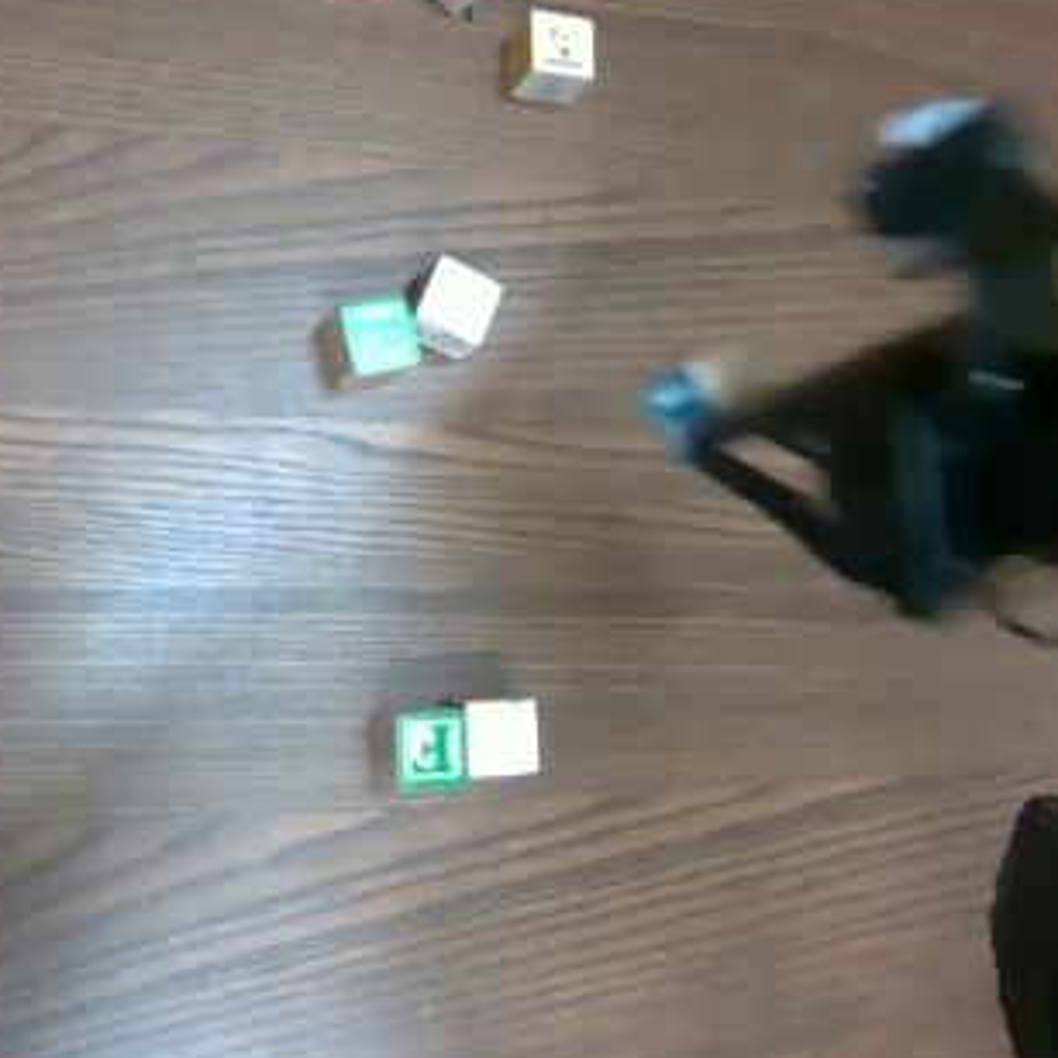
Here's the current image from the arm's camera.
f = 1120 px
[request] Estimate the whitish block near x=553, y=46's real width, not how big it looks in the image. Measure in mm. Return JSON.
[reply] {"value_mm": 39}
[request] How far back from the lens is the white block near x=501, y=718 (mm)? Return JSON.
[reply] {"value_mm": 455}
